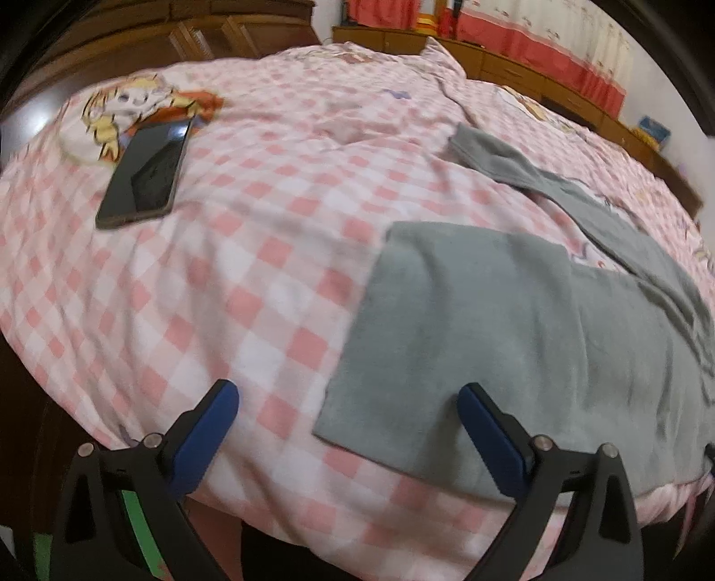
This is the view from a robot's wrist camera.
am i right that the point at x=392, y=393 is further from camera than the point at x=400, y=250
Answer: No
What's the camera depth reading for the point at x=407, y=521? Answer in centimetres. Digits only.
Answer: 9.7
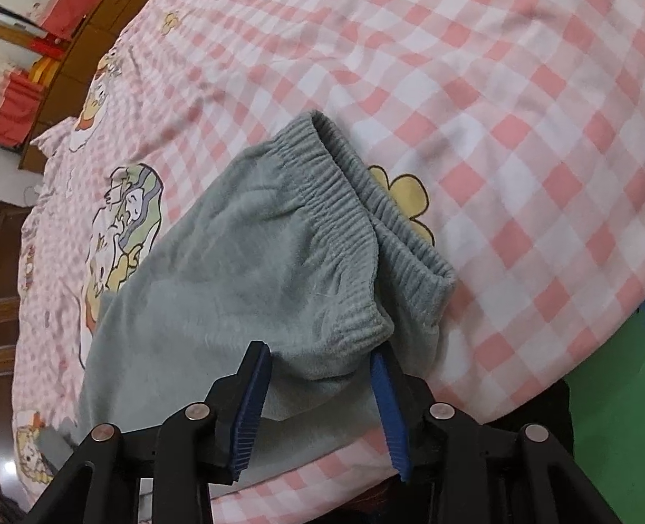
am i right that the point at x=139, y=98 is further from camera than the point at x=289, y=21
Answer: Yes
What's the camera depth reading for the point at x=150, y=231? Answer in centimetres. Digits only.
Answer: 29.4
